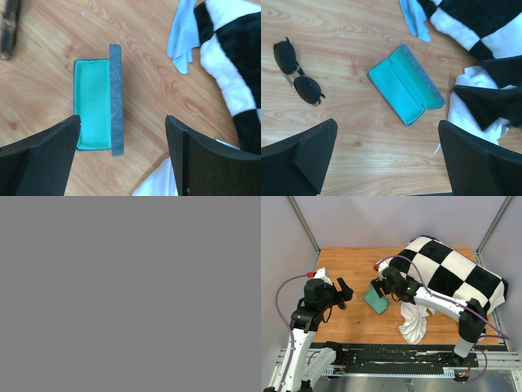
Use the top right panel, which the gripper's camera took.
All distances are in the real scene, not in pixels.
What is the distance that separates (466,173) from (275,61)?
387 millimetres

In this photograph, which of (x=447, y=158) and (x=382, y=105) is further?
(x=382, y=105)

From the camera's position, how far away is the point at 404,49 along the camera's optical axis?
362 mm

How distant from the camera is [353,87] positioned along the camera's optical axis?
39.7cm

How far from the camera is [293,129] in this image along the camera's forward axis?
1.120 feet

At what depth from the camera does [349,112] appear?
386 millimetres

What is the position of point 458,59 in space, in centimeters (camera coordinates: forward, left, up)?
(52.3, -19.6, 11.2)

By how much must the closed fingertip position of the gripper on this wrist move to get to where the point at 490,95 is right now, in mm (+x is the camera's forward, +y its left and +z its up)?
(64, -123, 23)

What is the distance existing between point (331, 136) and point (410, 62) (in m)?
0.269

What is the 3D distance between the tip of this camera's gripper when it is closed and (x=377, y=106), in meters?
0.265

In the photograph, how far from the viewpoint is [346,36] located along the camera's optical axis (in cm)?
40.6

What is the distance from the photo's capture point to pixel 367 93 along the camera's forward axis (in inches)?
16.02

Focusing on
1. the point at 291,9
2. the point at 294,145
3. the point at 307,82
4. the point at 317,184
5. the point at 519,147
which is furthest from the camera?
the point at 519,147

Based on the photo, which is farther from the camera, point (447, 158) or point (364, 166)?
point (364, 166)

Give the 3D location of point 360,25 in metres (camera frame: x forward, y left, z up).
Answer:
(0.423, 0.074, 0.173)

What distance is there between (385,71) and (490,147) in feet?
1.161

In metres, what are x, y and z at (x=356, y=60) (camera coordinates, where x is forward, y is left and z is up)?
(0.408, 0.082, 0.087)

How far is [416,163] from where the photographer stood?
0.430 m

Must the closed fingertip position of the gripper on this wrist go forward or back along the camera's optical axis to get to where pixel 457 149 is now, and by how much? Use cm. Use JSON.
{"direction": "back", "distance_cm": 3.9}

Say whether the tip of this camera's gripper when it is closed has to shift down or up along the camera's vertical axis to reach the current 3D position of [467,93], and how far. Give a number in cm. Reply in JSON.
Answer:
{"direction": "up", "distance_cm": 2.6}

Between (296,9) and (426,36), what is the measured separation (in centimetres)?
31.8

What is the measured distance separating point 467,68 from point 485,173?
49.7 cm

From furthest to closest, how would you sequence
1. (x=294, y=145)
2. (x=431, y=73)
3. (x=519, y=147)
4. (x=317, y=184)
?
(x=519, y=147), (x=431, y=73), (x=317, y=184), (x=294, y=145)

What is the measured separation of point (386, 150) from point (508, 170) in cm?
36.0

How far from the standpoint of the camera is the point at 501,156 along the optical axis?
7.4 cm

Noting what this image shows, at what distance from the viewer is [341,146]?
0.371 meters

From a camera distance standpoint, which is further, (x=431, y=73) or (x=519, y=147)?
(x=519, y=147)
